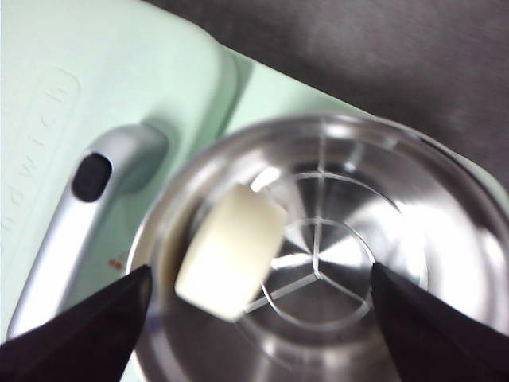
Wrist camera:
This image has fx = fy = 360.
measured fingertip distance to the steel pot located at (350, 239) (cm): 8
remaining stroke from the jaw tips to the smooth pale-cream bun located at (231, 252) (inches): 1
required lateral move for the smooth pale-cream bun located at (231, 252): left
